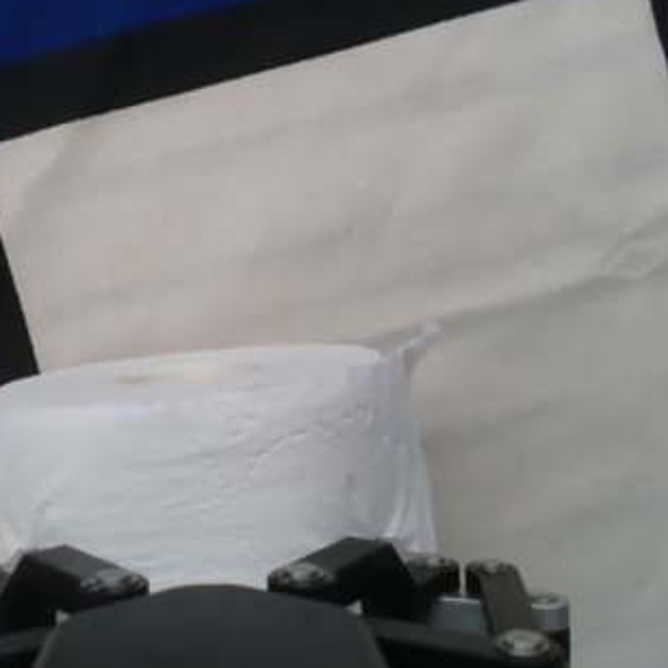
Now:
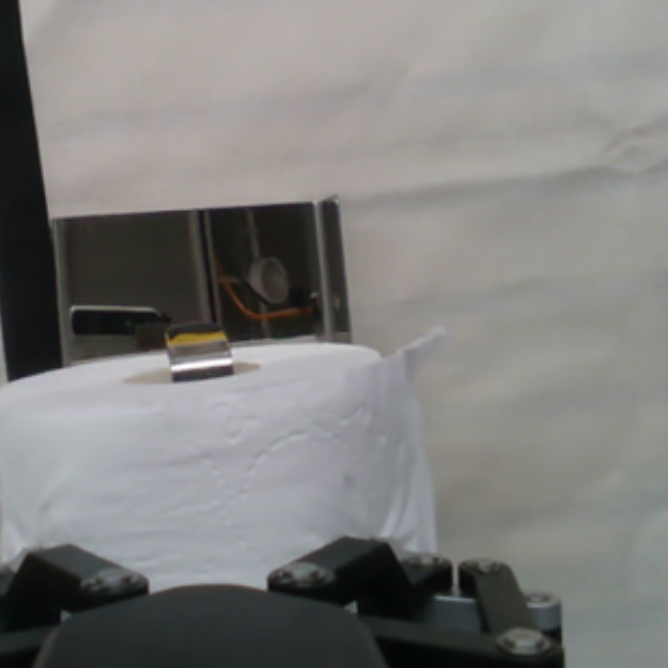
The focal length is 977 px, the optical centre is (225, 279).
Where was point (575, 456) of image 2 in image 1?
[613, 574]
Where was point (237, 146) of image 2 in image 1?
[230, 308]
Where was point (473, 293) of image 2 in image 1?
[489, 423]
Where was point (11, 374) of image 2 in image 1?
hidden
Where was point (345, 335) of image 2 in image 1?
hidden
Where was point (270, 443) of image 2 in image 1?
moved
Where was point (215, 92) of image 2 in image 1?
[201, 256]
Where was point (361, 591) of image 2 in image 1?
on the gripper
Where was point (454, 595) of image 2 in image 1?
on the gripper
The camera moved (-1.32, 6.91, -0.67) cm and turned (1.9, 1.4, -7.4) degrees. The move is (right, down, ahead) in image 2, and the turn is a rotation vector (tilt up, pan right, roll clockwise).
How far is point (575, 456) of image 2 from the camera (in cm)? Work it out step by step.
In image 1: (613, 574)
Lens distortion: small
With the camera's turn undone = (613, 574) rotated by (-1.9, -1.4, 7.4) degrees = (547, 653)
Disparity in y = 653 - 456 = 197 px
Pixels from centre = 653 - 279 = 374 px
Depth = (focal length × move down - pixels from centre × move ahead) / disparity = (977 × 6.91 - 374 × (-0.67)) / 197 = (6751.07 - (-250.58)) / 197 = 7001.65 / 197 = 35.5 cm
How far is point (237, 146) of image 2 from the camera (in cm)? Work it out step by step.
In image 1: (230, 308)
Lens distortion: small
With the camera's turn undone = (230, 308) rotated by (-1.9, -1.4, 7.4) degrees = (200, 339)
Disparity in y = 339 - 146 = 193 px
Pixels from centre = 339 - 279 = 60 px
Depth = (focal length × move down - pixels from centre × move ahead) / disparity = (977 × 6.91 - 60 × (-0.67)) / 193 = (6751.07 - (-40.2)) / 193 = 6791.27 / 193 = 35.2 cm
